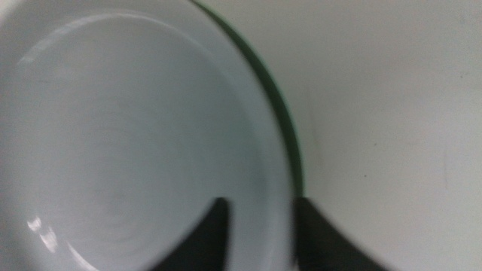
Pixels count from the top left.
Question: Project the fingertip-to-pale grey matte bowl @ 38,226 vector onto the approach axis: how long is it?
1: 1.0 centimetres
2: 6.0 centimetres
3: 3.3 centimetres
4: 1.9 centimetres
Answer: 2

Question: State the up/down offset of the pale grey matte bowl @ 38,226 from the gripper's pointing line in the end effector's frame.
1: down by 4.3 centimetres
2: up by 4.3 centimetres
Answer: 1

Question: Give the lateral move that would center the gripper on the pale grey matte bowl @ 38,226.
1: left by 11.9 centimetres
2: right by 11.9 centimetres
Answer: 1

